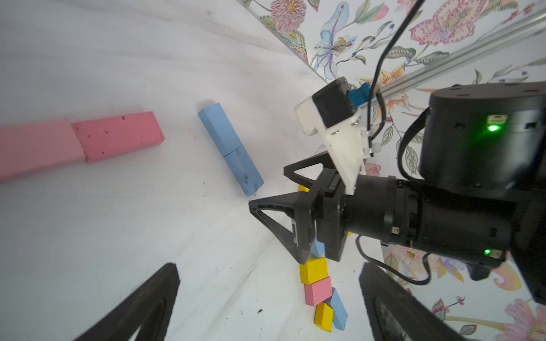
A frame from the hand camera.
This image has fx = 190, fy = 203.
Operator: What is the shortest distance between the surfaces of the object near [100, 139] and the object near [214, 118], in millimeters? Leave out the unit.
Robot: 57
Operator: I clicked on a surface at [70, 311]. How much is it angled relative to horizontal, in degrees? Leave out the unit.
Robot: 0
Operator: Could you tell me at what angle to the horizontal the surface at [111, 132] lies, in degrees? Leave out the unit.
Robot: 2
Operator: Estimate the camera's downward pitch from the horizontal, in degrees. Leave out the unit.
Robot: 41
